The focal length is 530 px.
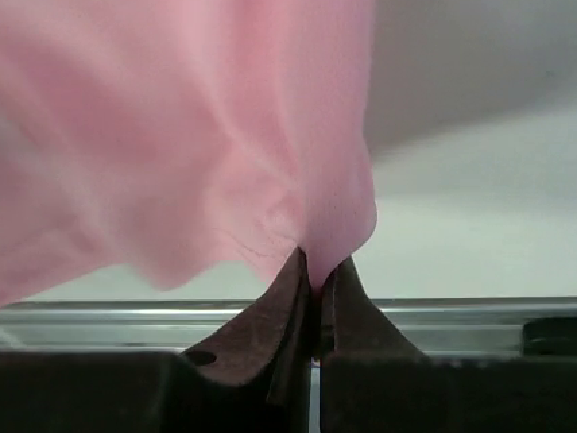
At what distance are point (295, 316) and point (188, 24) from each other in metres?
0.086

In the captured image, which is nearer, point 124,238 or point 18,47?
point 18,47

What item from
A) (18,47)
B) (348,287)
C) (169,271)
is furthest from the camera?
(169,271)

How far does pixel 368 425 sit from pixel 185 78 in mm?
137

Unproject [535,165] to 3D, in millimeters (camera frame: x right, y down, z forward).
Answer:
(80, -16, 164)

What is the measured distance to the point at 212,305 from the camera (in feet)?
0.924

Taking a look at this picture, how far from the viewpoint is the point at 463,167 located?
17.1cm

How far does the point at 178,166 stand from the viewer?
7.14 inches

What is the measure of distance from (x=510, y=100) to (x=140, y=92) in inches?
4.27

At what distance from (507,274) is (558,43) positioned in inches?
4.48

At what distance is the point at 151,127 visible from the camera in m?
0.170

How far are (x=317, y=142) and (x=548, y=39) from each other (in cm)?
6.7

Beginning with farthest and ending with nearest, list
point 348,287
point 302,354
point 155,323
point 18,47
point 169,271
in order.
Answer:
1. point 155,323
2. point 169,271
3. point 18,47
4. point 348,287
5. point 302,354

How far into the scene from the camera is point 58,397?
0.034m

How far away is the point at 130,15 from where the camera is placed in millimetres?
143

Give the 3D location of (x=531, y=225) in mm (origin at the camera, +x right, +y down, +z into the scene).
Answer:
(90, 4, 188)

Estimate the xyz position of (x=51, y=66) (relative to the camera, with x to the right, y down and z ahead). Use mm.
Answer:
(-69, -44, 159)

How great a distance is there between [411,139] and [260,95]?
0.051m

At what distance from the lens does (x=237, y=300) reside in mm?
274

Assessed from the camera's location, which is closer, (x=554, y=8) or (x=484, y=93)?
(x=554, y=8)

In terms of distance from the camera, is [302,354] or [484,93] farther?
[484,93]

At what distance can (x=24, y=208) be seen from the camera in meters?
0.207

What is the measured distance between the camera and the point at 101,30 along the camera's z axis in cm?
14.8
